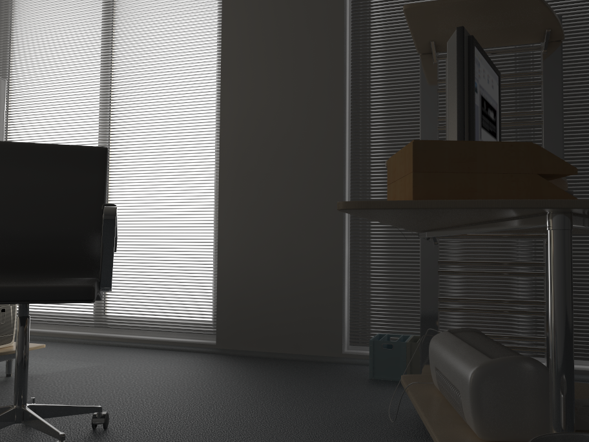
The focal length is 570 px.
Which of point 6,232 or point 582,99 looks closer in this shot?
point 6,232

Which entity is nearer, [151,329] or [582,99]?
[582,99]

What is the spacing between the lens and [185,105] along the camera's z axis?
376 centimetres

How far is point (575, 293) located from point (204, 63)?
8.79ft

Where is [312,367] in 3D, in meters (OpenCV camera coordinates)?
(0.10, 0.80, 3.14)

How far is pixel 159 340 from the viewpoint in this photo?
12.1 feet

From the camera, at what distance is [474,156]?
1.05 metres

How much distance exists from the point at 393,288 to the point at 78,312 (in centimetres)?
228

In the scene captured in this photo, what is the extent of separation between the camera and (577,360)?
3.03 metres

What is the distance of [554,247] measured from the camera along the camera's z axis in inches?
40.2

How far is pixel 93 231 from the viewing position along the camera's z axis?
2141 millimetres

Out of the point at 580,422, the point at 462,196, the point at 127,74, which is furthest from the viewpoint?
the point at 127,74

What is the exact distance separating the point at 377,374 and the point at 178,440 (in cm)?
124

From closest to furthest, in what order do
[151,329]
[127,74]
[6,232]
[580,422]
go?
[580,422], [6,232], [151,329], [127,74]

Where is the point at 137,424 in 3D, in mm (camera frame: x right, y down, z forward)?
(-571, 742, 2089)

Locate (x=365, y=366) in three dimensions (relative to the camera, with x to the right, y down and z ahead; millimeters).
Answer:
(397, 808, 3196)

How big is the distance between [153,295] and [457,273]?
2.30m

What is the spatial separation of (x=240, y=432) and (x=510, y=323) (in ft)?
5.67

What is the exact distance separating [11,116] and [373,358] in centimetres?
317

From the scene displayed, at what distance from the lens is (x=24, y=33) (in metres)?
4.26

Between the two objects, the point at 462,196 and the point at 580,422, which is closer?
the point at 462,196

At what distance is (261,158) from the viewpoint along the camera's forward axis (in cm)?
351

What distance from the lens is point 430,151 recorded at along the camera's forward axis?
1.05 m
